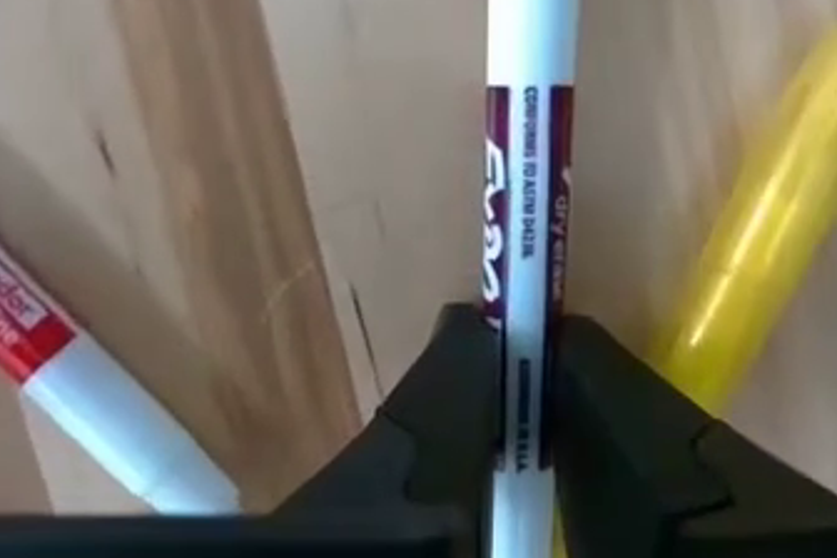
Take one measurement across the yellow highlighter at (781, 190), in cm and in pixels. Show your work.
Real size ≈ 1.4 cm
Opposite edges: (739, 167), (836, 222)
Apparent size = sqrt((836 - 739)^2 + (222 - 167)^2) = 112 px
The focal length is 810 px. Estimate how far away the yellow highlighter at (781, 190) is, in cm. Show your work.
Depth = focal length * real size / apparent size = 810 * 1.4 / 112 = 10.1 cm
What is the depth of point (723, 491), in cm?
6.2
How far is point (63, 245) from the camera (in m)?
0.105
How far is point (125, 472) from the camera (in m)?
0.104
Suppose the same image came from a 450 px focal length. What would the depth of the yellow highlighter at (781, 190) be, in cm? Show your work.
Depth = focal length * real size / apparent size = 450 * 1.4 / 112 = 5.6 cm
